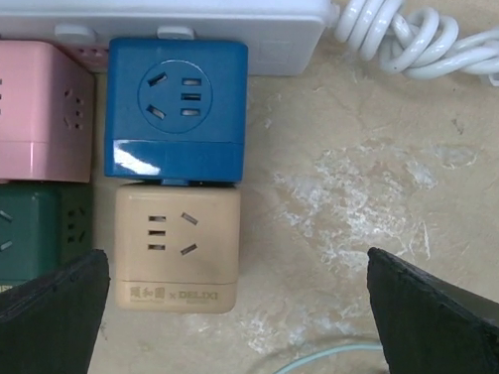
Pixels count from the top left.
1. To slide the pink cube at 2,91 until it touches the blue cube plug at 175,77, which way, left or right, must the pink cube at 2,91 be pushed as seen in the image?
right
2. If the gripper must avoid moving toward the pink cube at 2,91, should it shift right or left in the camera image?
right
